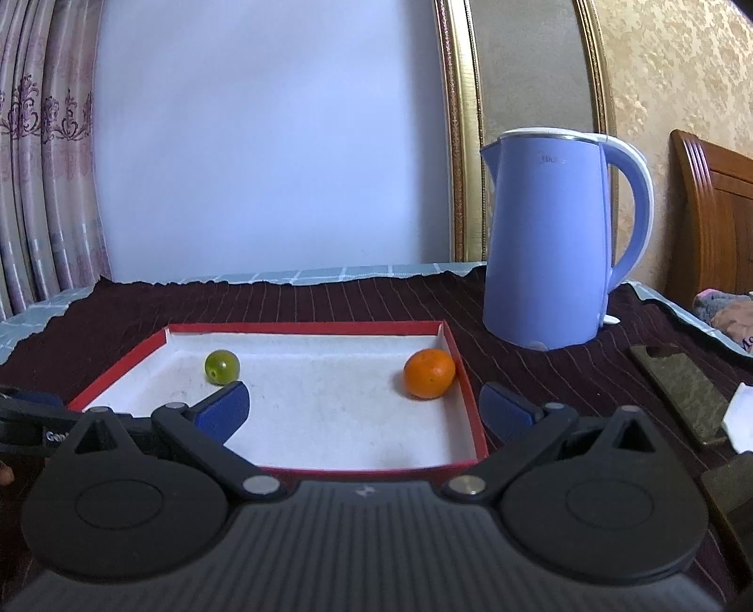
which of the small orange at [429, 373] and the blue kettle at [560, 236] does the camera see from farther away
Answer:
The blue kettle.
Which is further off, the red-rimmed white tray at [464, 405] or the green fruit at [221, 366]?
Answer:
The green fruit.
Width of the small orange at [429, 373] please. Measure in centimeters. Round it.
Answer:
4 centimeters.
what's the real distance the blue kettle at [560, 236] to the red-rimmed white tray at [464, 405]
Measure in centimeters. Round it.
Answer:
20 centimeters.
